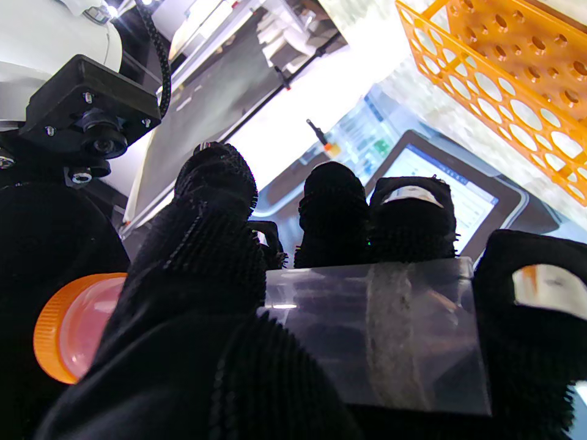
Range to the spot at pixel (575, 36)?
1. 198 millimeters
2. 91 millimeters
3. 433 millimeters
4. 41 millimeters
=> 1. 198 millimeters
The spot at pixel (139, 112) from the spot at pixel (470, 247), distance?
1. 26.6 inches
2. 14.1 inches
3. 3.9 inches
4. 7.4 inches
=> 1. 26.6 inches
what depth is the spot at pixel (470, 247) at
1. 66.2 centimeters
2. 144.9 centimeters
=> 1. 66.2 centimeters
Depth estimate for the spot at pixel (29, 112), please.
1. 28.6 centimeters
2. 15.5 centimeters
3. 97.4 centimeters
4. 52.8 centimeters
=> 2. 15.5 centimeters
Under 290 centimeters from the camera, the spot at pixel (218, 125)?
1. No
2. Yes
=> 2. Yes
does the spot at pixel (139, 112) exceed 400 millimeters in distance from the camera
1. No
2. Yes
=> 1. No
